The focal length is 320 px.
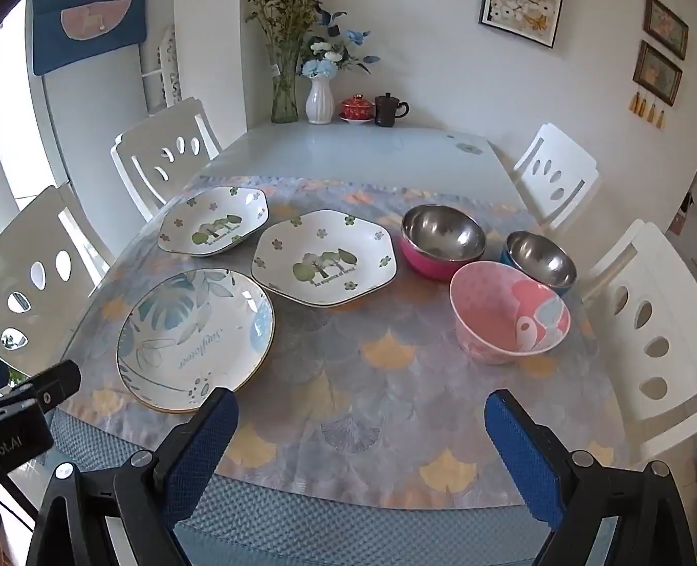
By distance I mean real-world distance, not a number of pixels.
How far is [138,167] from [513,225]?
0.821m

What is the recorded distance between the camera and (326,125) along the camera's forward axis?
930 mm

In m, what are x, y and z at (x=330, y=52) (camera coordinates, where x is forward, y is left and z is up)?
(0.773, 0.058, 0.704)

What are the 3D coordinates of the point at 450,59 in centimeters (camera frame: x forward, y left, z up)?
(80.2, -32.3, 73.7)

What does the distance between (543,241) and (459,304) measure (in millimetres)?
202

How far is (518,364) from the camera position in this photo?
1.107 feet

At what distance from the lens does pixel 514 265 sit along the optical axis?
37.7cm

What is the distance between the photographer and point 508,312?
0.376 meters

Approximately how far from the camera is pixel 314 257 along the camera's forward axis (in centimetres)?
45.4

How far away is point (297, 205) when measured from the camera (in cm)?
55.8

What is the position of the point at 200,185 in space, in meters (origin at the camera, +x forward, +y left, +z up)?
(0.630, 0.331, 0.222)

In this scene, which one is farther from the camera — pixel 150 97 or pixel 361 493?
pixel 150 97

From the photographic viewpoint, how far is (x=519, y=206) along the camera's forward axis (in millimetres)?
632

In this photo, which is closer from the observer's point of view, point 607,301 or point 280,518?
point 280,518

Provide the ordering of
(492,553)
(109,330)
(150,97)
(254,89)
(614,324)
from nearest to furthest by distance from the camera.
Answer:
(492,553)
(109,330)
(614,324)
(254,89)
(150,97)

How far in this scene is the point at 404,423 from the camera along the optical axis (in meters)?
0.288

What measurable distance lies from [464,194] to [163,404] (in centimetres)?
65.8

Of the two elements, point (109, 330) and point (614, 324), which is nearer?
point (109, 330)

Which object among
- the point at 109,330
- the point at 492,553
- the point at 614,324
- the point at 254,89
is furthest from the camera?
the point at 254,89

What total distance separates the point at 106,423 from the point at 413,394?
0.355 m

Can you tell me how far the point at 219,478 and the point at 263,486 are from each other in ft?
0.148

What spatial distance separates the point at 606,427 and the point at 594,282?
1.011ft

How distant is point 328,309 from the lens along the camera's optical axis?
1.276 feet
